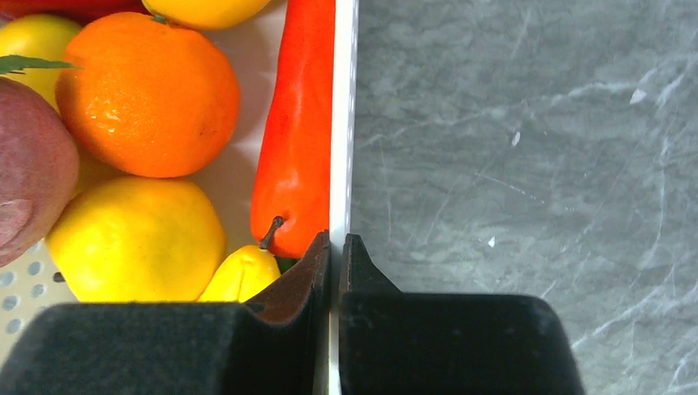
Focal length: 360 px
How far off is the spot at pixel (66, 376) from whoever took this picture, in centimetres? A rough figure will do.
3
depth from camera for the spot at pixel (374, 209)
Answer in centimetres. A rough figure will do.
23
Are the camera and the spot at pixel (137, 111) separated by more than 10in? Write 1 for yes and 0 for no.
0
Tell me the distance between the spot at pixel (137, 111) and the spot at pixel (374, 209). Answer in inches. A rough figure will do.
5
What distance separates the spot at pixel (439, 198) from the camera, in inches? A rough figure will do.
9
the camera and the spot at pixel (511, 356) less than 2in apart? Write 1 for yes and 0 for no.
1
